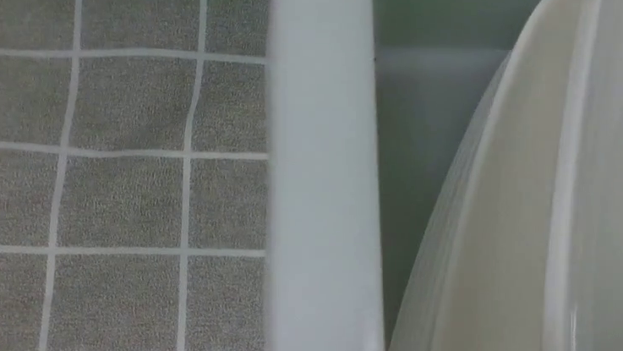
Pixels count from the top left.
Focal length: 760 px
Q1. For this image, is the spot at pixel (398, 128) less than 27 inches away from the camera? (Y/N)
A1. Y

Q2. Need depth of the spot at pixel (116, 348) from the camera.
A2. 10.2 inches

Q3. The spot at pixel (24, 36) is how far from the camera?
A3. 11.5 inches

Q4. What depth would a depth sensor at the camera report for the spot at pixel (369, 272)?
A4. 5.4 inches

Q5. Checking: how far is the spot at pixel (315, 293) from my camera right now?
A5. 5.3 inches

